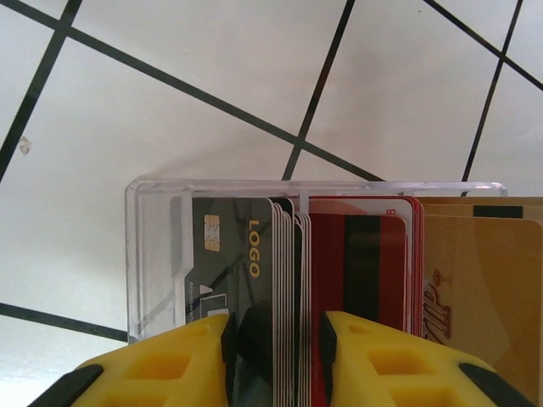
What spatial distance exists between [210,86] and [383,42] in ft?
0.298

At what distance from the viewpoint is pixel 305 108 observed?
0.152 meters

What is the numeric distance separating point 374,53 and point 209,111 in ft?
0.288

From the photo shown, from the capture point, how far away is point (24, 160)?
0.116 meters

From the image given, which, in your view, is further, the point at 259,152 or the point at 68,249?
the point at 259,152

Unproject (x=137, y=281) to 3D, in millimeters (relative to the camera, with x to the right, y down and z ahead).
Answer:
(-52, 29, 130)

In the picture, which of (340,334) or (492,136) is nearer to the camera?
(340,334)

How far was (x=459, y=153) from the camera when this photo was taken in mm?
184

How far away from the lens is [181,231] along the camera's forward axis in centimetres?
13.5

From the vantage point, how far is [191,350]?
0.231 feet

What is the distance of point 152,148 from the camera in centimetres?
13.1

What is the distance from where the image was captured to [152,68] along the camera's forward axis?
0.130m

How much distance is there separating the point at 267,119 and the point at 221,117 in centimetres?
2.1

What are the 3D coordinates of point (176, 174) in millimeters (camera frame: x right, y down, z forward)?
(-38, -13, 134)

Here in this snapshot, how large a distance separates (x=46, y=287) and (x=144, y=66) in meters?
0.090

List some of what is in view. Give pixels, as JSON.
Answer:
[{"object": "clear plastic box", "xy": [153, 254]}]

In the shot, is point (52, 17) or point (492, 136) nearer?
point (52, 17)

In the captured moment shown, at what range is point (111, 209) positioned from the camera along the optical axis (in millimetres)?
126
